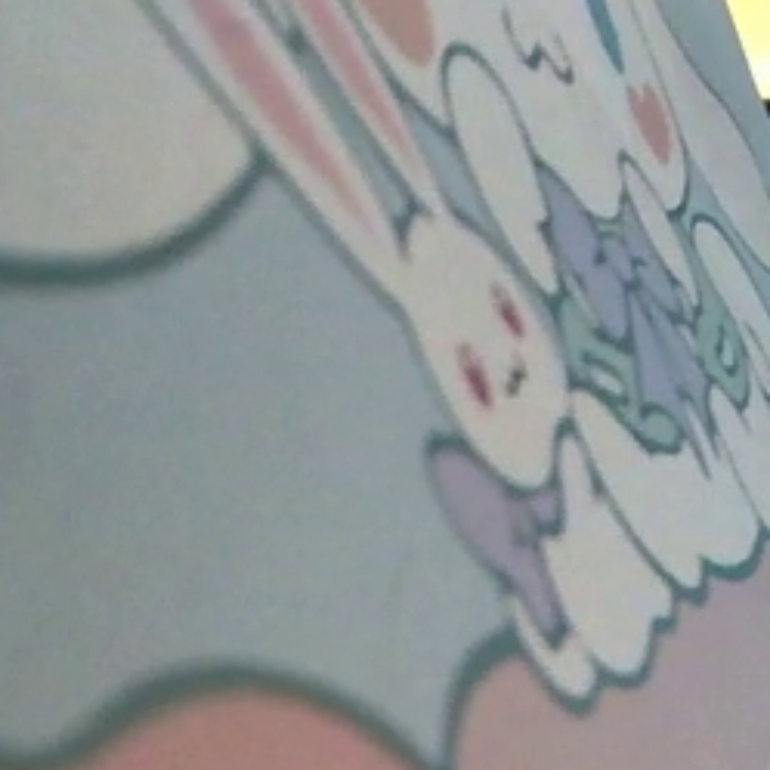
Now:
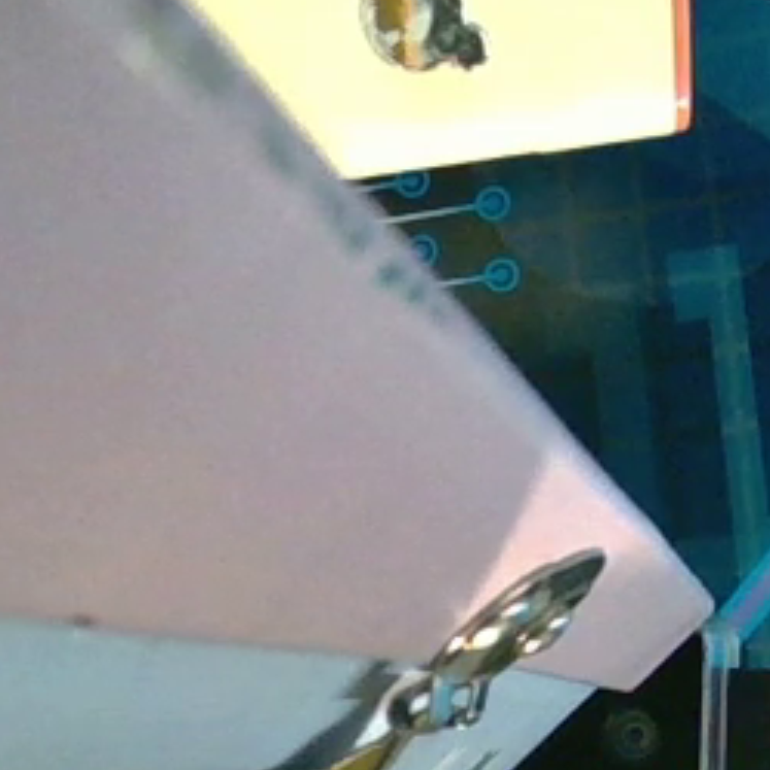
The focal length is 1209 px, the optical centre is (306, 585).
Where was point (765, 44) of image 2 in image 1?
out of view
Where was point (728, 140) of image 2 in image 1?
out of view
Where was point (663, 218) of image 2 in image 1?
out of view
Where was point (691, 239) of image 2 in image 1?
out of view
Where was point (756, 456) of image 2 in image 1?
out of view
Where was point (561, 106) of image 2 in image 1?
[769, 52]
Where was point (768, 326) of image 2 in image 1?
out of view
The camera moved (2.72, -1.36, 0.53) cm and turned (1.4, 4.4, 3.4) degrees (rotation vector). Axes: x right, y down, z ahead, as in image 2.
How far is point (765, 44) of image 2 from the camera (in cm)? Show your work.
In image 1: out of view, so can't triangulate
Estimated depth ≈ 58.5 cm
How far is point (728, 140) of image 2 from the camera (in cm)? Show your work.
In image 1: out of view, so can't triangulate
Estimated depth ≈ 58.9 cm
